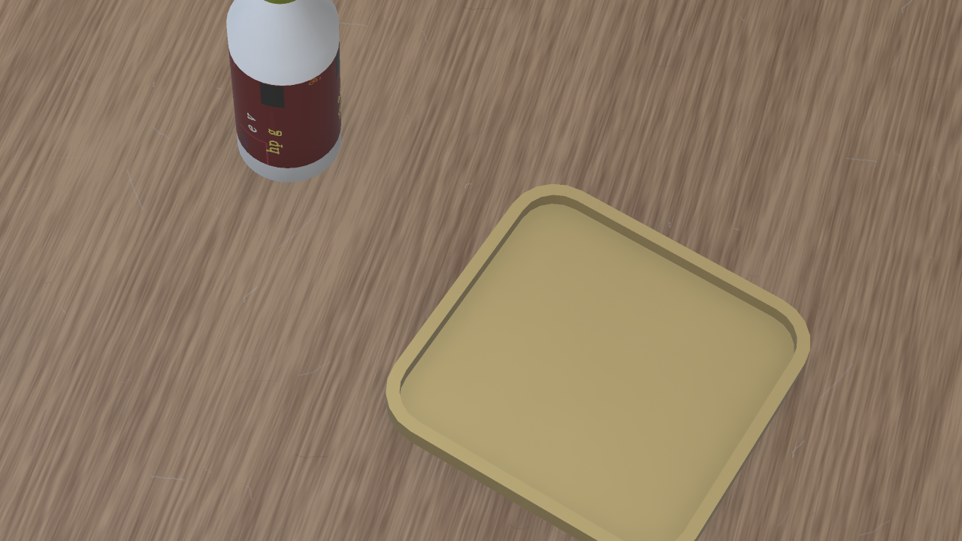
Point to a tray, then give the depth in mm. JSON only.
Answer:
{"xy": [597, 371], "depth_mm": 1194}

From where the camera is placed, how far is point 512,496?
1151 millimetres

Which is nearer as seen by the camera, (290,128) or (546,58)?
(290,128)

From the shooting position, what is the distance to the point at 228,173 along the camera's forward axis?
4.103ft

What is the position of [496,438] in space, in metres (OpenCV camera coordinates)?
(0.008, 0.089, 1.171)

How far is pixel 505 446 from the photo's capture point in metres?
1.169

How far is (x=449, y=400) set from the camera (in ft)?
3.875

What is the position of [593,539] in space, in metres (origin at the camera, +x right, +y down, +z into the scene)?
(0.058, 0.138, 1.135)

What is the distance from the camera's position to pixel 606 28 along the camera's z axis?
4.306 ft

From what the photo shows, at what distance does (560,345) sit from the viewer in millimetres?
1201

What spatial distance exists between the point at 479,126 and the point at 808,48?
20.5 centimetres

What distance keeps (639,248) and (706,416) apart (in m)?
0.109

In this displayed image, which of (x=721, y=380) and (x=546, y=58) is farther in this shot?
(x=546, y=58)

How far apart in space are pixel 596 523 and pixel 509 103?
10.57 inches

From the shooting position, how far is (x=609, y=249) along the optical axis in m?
1.232

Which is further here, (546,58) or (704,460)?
(546,58)

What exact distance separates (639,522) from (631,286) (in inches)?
5.57

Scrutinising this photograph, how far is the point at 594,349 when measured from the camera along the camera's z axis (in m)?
1.200
